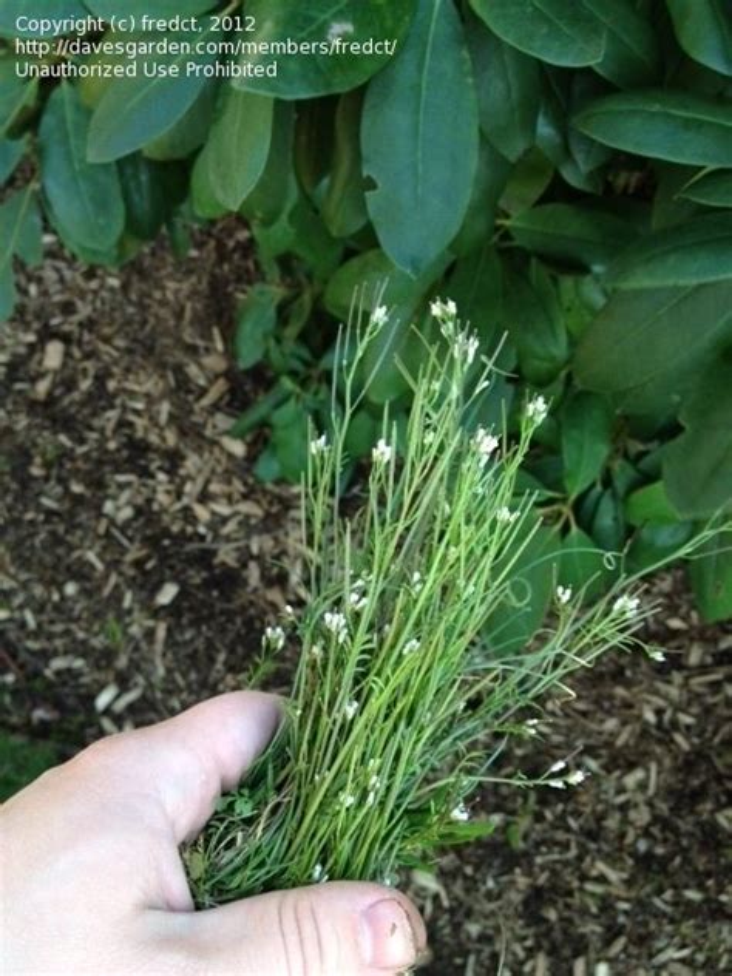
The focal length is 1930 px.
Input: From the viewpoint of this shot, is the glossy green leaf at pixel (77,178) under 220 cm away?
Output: yes
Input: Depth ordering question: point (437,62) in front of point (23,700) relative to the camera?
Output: yes
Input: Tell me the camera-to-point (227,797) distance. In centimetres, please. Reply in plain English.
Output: Roughly 85.5 cm from the viewpoint.
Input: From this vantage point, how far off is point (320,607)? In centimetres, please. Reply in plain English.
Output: I'd say 83.3 cm.
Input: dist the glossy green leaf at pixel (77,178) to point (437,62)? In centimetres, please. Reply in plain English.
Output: 29.5 cm
